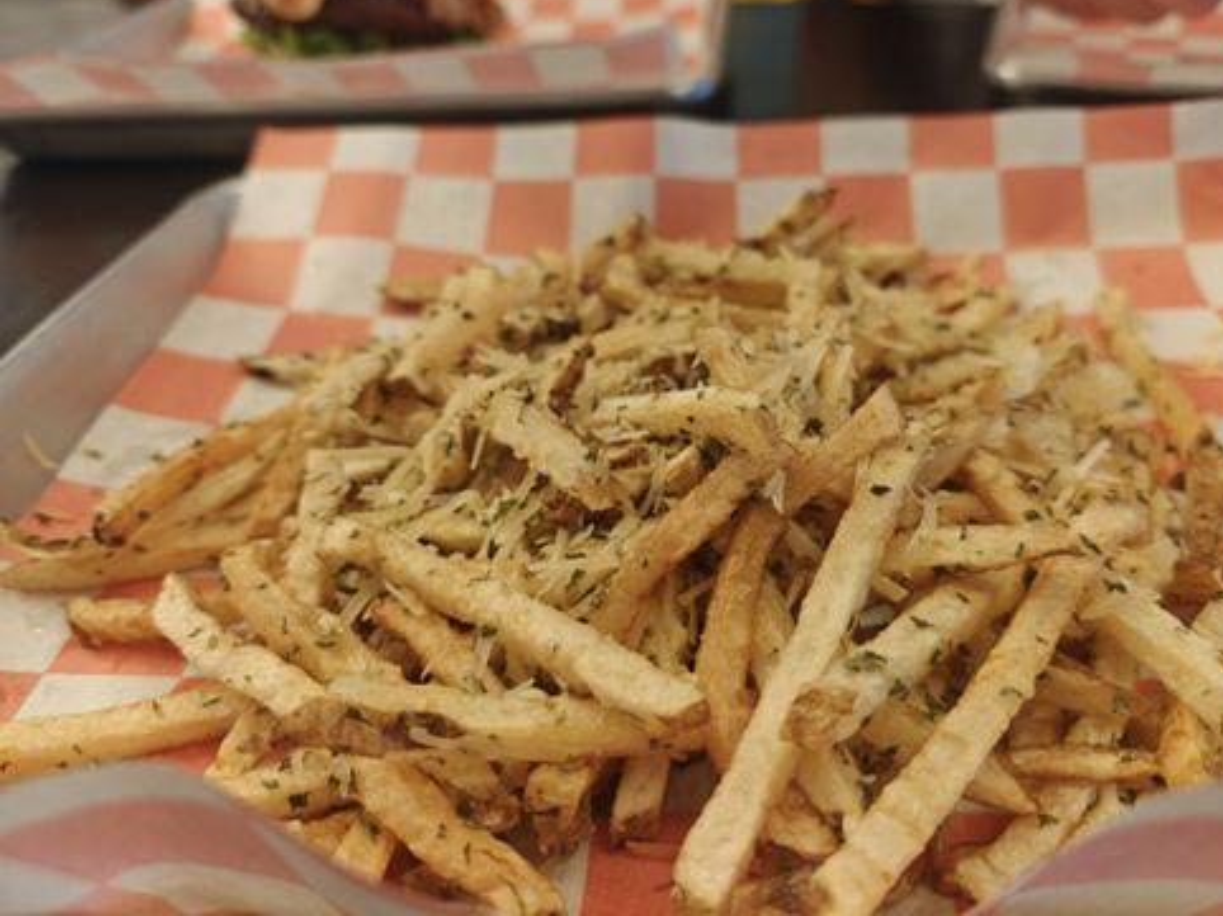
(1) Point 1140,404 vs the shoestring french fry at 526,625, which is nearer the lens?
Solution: the shoestring french fry at 526,625
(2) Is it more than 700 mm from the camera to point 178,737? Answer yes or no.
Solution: no
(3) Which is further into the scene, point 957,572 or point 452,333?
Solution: point 452,333
